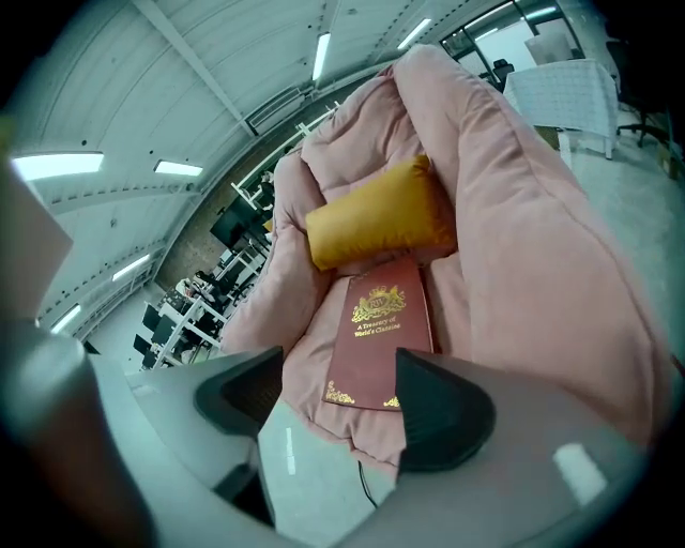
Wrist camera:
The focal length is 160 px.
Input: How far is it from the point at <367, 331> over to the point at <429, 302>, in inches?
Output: 4.7 in
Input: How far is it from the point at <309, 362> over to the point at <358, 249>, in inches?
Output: 10.4 in
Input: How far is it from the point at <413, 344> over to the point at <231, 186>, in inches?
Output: 183.2 in
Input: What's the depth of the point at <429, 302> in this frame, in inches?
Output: 10.2 in
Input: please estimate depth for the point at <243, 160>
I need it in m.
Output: 3.075 m
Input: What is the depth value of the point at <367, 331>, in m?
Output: 0.256 m
